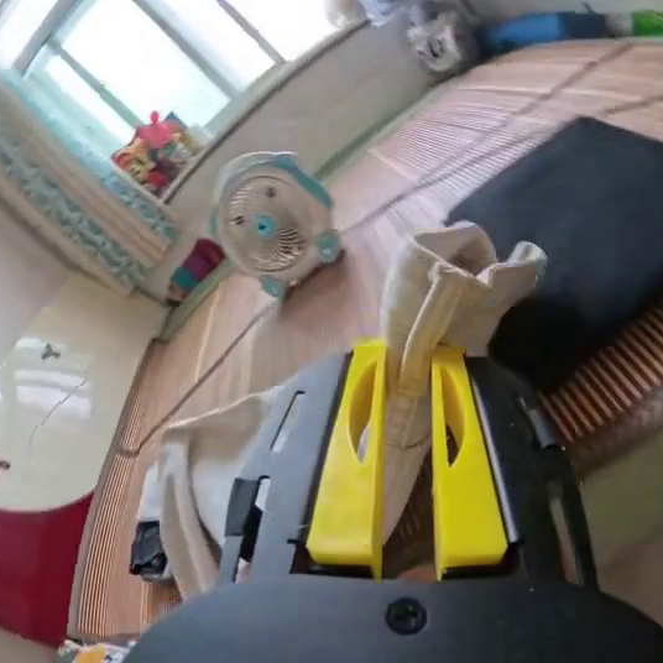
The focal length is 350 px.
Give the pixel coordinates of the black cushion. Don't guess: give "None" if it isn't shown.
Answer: <615, 229>
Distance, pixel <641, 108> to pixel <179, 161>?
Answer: Approximately 221.6 cm.
